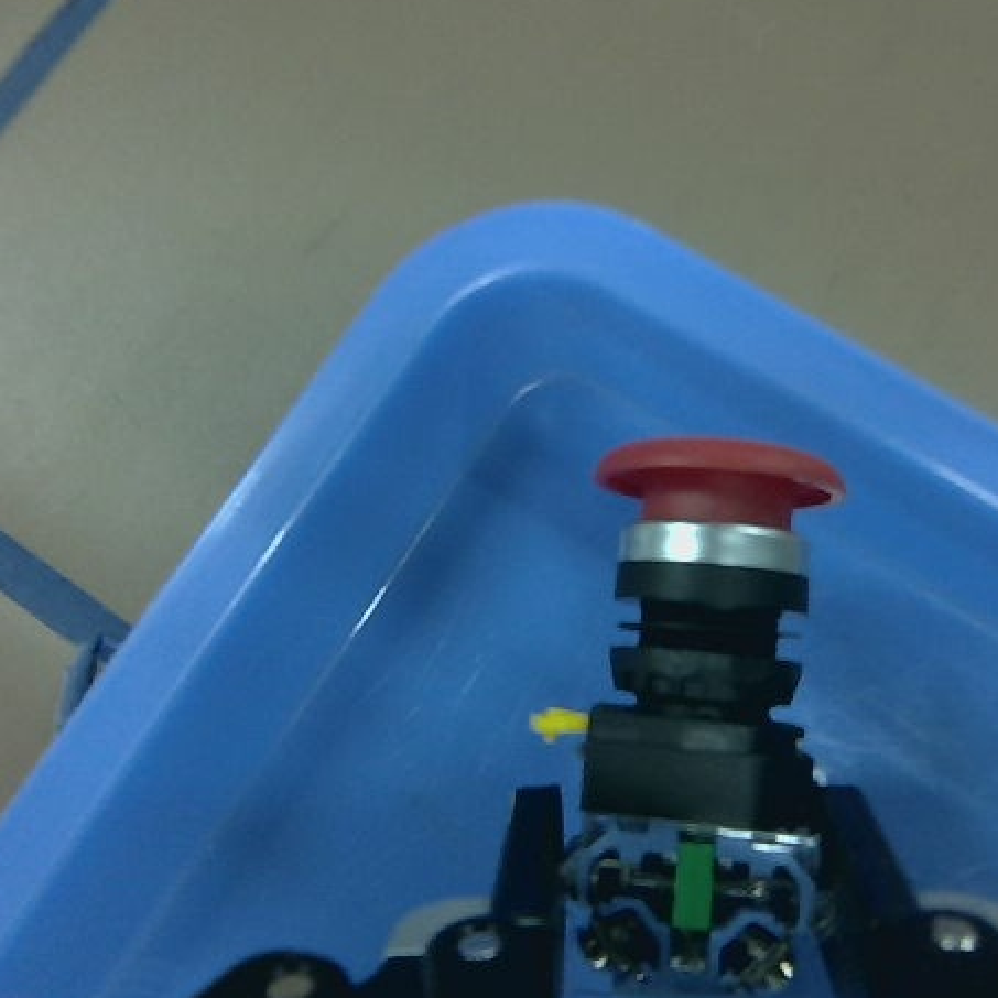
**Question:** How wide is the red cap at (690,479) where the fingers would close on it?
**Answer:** 0.4 inches.

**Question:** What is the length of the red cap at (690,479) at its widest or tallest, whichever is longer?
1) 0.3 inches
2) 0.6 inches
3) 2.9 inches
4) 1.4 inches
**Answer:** 4) 1.4 inches

